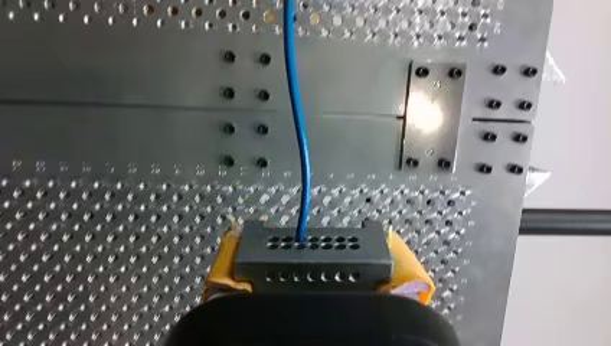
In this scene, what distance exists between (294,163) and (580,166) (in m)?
0.311

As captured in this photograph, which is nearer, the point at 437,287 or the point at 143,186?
the point at 143,186

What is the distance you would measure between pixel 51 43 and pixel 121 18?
0.209 feet

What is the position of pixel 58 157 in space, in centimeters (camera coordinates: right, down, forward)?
(-22.2, -2.4, 38.8)

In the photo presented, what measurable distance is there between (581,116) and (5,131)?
1.822 feet

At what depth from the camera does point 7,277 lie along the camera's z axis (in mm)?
410

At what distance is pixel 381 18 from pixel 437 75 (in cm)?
7.1

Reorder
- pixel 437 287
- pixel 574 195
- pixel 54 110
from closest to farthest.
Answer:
pixel 54 110
pixel 437 287
pixel 574 195

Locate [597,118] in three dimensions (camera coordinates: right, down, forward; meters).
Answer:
(0.303, -0.069, 0.455)

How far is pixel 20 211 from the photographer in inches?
15.60

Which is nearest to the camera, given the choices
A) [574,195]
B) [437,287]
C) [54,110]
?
[54,110]

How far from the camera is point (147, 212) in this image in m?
0.404

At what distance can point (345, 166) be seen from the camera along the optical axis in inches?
15.99

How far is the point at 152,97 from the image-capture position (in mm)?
381

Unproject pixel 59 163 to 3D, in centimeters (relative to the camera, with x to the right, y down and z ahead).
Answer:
(-22.1, -1.9, 38.9)

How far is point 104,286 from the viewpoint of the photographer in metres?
0.418

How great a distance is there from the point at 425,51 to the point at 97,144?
0.997 feet

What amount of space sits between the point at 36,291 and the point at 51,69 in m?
0.208

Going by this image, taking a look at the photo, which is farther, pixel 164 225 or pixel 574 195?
pixel 574 195

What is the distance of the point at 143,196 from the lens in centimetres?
40.0

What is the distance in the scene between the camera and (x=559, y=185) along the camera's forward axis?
471 mm

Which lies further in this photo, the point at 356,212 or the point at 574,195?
the point at 574,195

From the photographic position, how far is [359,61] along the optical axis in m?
0.386
